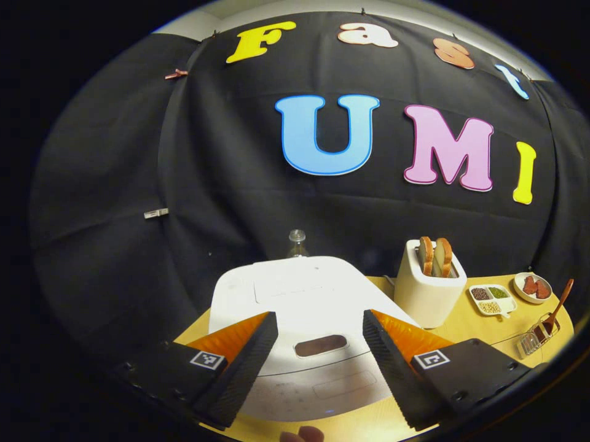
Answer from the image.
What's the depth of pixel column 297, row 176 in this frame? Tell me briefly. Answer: Pixel column 297, row 176 has a depth from the camera of 59.7 cm.
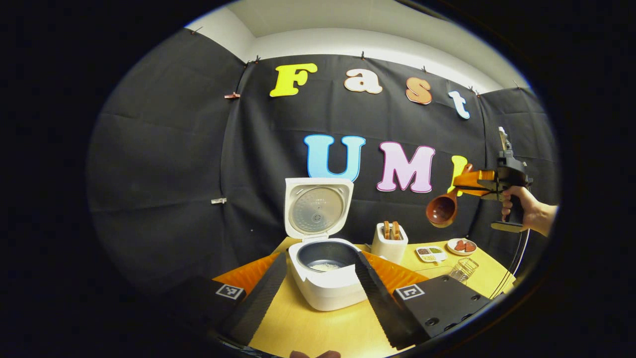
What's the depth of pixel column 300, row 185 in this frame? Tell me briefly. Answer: Pixel column 300, row 185 has a depth from the camera of 48.5 cm.
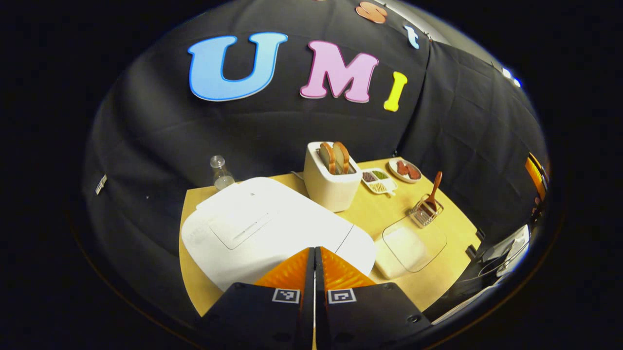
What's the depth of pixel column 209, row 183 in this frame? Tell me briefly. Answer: Pixel column 209, row 183 has a depth from the camera of 54.8 cm.
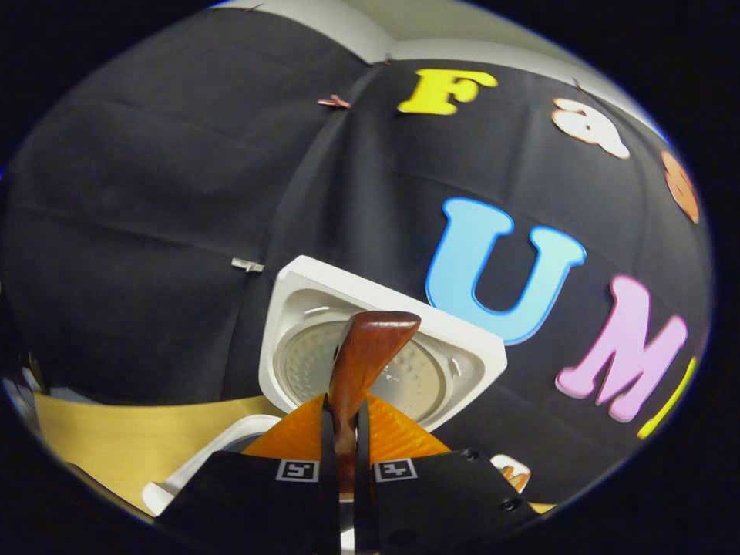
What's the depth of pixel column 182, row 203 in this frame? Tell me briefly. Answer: Pixel column 182, row 203 has a depth from the camera of 59.9 cm.
